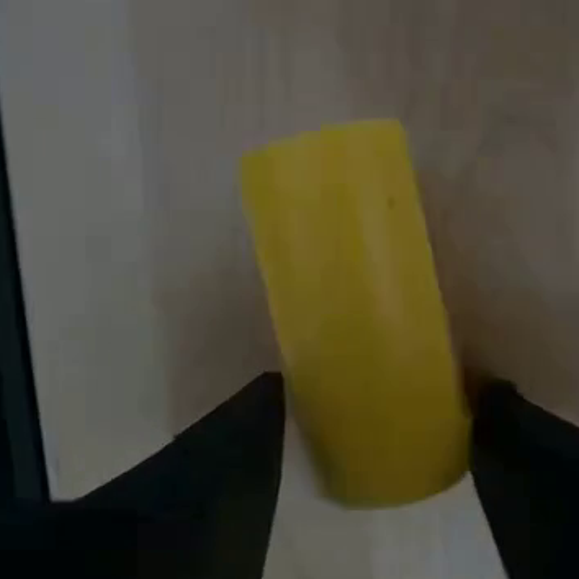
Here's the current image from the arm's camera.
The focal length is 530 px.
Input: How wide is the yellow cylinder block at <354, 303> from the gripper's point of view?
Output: approx. 0.029 m
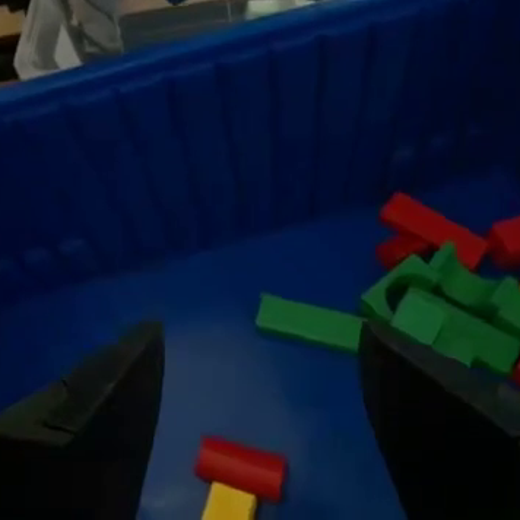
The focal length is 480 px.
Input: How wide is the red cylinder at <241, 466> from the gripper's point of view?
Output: approx. 0.026 m
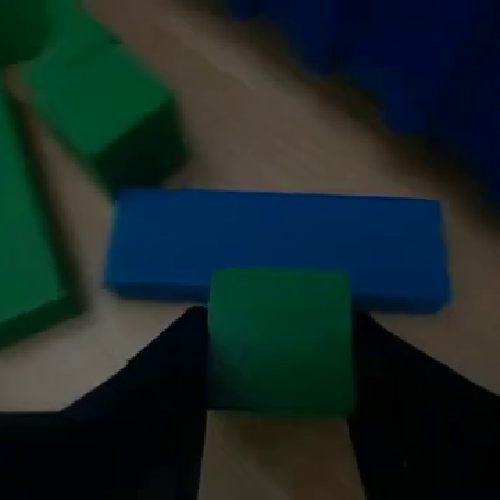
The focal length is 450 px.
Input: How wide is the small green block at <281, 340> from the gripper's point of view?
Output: approx. 0.028 m
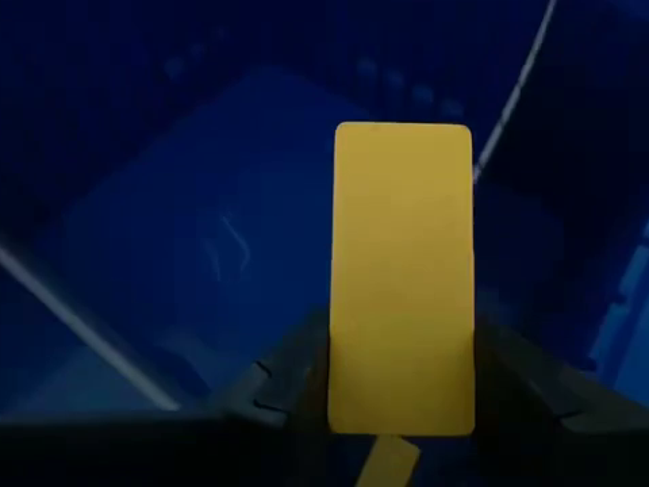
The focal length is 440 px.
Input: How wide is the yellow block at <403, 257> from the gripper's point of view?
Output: approx. 0.029 m
